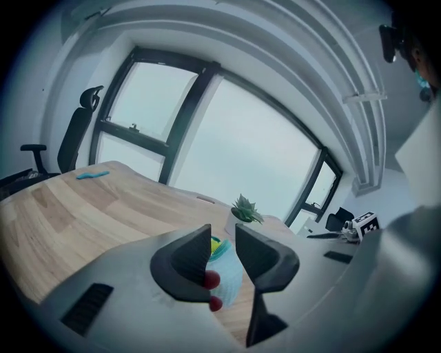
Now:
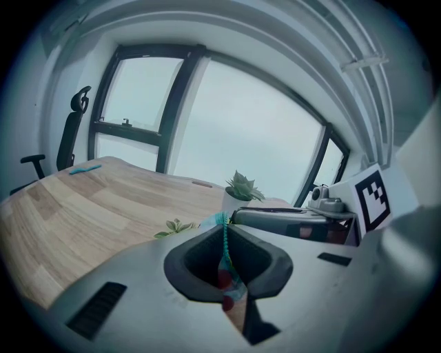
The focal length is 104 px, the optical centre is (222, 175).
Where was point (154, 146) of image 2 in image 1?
[159, 155]
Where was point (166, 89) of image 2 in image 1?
[178, 101]
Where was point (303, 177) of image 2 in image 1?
[296, 196]
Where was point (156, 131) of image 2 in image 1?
[164, 141]
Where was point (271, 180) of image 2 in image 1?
[267, 197]
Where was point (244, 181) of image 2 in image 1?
[248, 205]
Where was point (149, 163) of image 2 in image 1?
[153, 171]
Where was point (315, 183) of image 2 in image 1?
[307, 201]
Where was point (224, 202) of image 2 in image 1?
[229, 221]
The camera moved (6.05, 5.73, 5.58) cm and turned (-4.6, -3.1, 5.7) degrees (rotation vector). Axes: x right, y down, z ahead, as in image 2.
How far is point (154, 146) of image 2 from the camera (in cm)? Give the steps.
Same point in image 1: (159, 155)
Lens distortion: too large to triangulate
Depth by eye ≈ 78.0 cm
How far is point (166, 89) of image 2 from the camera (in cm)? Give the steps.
Same point in image 1: (178, 101)
Lens distortion: too large to triangulate
Depth by eye ≈ 66.6 cm
